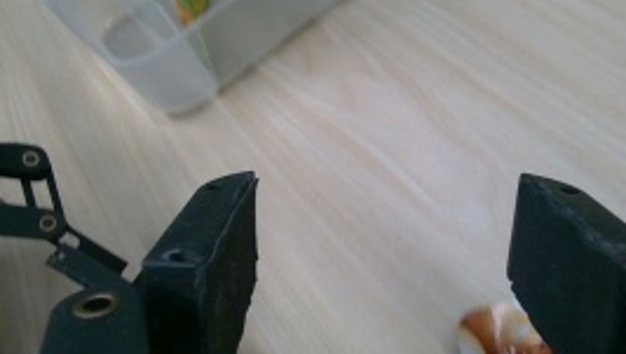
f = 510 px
[INFO] range offset the surface at (x=310, y=240) behind the surface at (x=226, y=223): 141 mm.
[INFO] range offset the surface at (x=87, y=270) behind the surface at (x=577, y=303): 97 mm.
[INFO] range offset the surface at (x=132, y=29) behind the surface at (x=158, y=50): 111 mm.
